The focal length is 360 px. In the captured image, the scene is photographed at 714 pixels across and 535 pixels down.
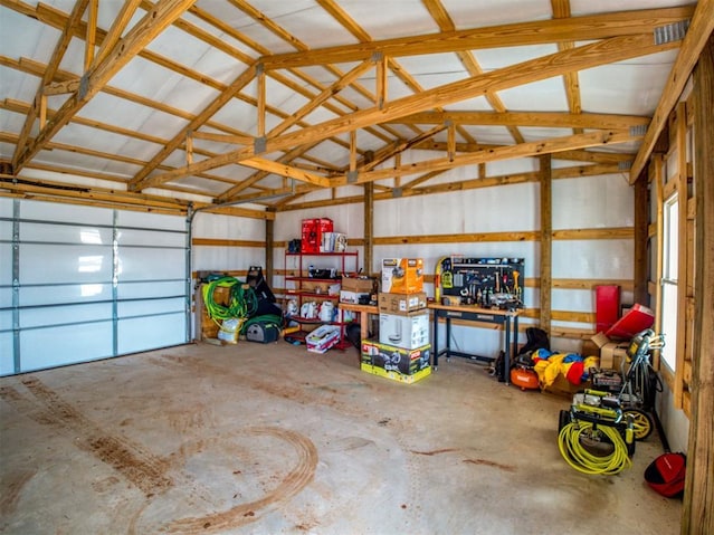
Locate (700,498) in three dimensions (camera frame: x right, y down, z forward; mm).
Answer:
(1812, 1221, 1899)

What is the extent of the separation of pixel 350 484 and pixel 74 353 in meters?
5.34

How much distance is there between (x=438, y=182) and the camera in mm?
6310

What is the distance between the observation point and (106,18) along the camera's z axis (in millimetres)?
3199

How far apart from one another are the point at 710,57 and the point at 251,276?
754cm

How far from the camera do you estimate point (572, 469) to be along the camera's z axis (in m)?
2.83

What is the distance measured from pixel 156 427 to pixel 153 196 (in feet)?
15.0

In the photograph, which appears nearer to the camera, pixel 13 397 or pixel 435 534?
pixel 435 534

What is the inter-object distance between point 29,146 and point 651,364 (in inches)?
292

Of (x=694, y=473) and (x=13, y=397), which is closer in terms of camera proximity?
(x=694, y=473)

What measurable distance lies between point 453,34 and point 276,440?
375cm

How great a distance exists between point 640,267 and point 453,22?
383 centimetres

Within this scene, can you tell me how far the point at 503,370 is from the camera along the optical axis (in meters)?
4.96

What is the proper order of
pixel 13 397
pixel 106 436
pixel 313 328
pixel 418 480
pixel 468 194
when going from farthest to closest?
pixel 313 328 > pixel 468 194 > pixel 13 397 > pixel 106 436 > pixel 418 480

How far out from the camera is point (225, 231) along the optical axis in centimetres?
800

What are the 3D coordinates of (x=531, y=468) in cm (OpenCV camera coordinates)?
(137, 158, 283)

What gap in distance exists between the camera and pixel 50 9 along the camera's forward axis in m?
3.00

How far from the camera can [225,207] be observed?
7.42 metres

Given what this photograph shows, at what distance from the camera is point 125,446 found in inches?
124

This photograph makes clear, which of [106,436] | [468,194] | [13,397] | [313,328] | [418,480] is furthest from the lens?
[313,328]

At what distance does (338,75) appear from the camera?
4.18m

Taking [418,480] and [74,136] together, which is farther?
[74,136]

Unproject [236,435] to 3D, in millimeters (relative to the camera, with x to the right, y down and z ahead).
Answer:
(-1126, 1564, 3363)
